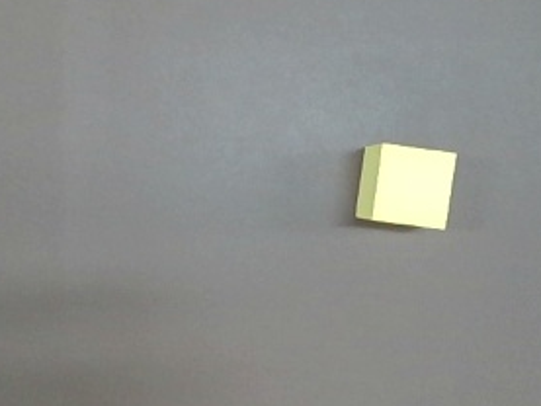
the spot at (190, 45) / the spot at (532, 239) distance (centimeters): 34.3
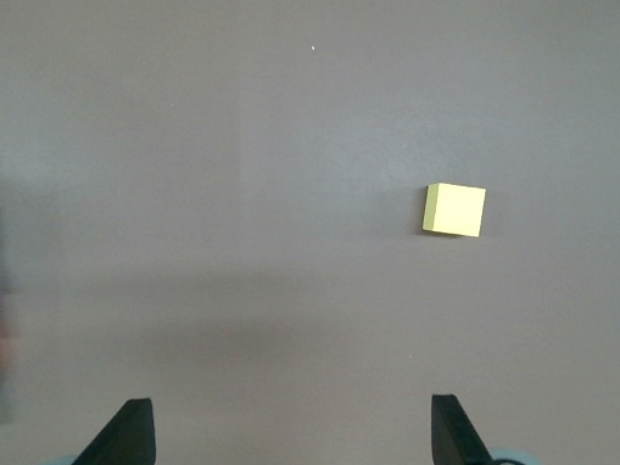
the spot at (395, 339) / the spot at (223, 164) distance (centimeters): 34.2
